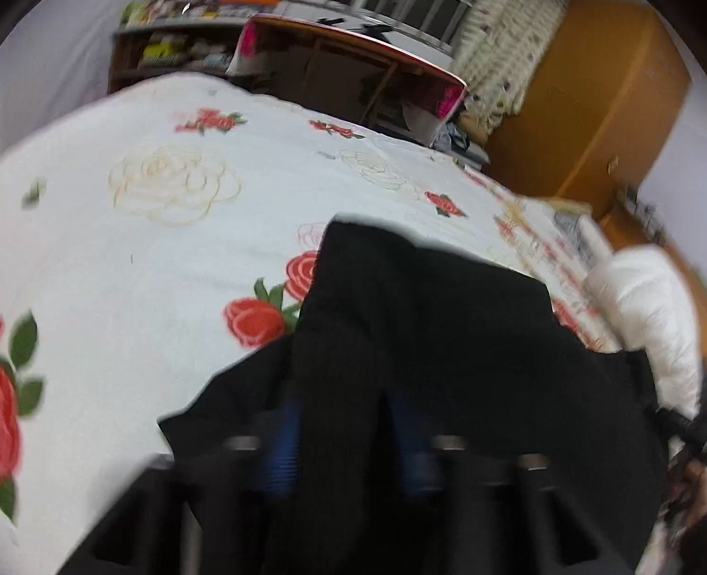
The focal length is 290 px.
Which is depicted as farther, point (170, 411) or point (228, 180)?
point (228, 180)

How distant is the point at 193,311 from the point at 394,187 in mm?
430

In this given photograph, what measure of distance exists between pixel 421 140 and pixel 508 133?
0.787 m

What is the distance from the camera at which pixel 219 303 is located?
0.213 meters

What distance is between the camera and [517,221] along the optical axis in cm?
78.7

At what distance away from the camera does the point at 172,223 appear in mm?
246

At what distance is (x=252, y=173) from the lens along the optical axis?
0.365 meters

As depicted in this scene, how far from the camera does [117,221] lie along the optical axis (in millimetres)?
214

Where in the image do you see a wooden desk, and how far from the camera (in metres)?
(348, 69), 1.251 metres

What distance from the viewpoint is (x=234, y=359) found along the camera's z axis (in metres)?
0.188

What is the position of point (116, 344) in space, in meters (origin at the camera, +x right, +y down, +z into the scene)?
(-0.166, 0.036, 0.149)

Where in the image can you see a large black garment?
[417,319]

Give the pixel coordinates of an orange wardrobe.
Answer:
(592, 96)

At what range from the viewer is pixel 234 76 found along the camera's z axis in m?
0.833

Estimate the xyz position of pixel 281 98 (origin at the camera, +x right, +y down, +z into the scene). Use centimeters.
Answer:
(-34.5, -95.2, 118.6)

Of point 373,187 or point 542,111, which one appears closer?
point 373,187

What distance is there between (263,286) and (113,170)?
0.900 ft

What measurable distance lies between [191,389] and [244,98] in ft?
2.590

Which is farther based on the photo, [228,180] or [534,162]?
[534,162]

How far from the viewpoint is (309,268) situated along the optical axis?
282 millimetres

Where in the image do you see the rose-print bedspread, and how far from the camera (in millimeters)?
[160, 234], 231 millimeters
